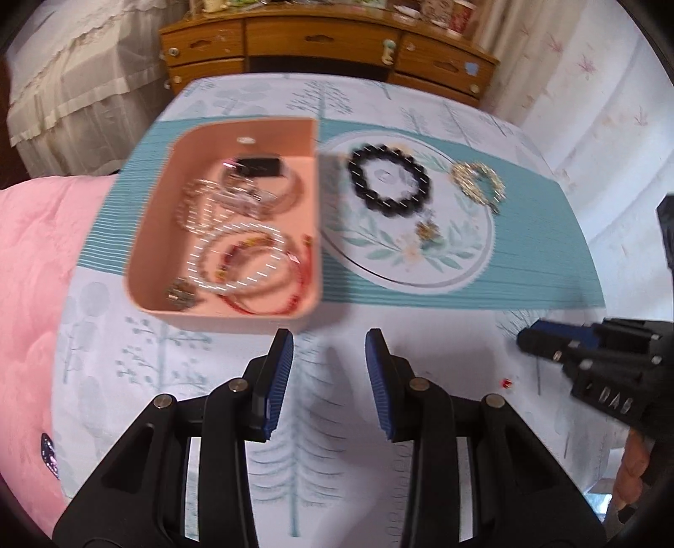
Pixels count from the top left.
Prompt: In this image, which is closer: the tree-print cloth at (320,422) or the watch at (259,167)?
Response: The tree-print cloth.

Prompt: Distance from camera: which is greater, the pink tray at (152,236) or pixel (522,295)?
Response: Pixel (522,295).

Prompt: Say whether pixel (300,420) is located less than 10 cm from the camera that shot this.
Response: No.

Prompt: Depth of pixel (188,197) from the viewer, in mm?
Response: 231 mm.

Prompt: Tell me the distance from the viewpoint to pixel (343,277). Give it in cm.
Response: 21.7 cm.

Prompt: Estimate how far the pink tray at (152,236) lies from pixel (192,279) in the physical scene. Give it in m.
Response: 0.052 m.

